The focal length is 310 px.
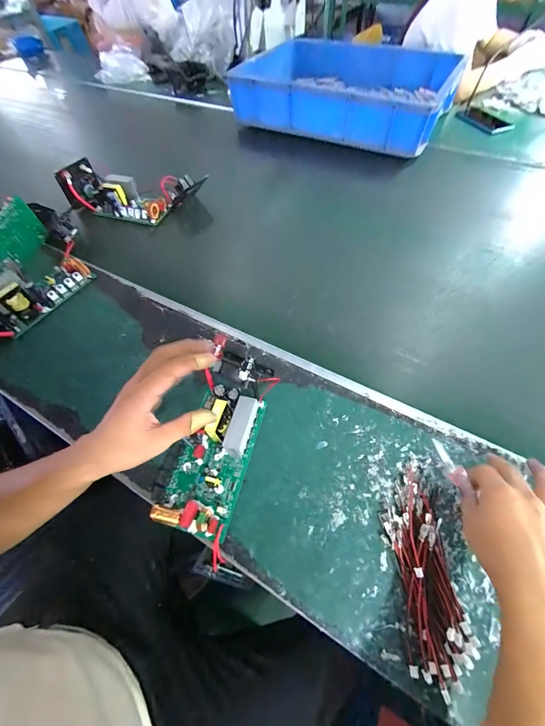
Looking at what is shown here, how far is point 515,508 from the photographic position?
0.895 feet

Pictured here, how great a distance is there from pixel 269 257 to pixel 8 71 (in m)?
2.149

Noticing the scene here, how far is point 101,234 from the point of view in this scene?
0.769 meters

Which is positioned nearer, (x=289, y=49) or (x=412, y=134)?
(x=412, y=134)

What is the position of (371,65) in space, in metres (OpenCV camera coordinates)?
(0.336, -1.013, 1.045)

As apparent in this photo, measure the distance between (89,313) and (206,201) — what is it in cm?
99.8

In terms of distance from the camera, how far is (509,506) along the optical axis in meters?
0.275

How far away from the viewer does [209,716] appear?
40.8 centimetres

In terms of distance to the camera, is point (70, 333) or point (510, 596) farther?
point (70, 333)

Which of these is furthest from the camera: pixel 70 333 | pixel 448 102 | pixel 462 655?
pixel 448 102

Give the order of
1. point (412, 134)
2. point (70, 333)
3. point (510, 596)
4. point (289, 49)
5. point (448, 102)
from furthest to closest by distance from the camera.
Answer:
1. point (289, 49)
2. point (448, 102)
3. point (412, 134)
4. point (70, 333)
5. point (510, 596)

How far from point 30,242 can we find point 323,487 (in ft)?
2.561

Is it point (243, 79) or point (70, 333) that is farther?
point (243, 79)

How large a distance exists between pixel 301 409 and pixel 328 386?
2.33 inches

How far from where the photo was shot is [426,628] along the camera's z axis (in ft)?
1.006

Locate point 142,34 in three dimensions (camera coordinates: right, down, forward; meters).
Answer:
(-0.537, -1.359, 1.267)

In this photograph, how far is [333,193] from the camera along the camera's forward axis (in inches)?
38.90

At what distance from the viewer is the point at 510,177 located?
80.9 centimetres

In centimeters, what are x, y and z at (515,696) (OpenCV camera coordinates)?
(16.3, 22.4, 20.6)

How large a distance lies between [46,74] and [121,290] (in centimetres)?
203.3

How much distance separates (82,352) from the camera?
21.54 inches

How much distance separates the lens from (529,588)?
0.232 meters

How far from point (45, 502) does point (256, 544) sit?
0.754 feet
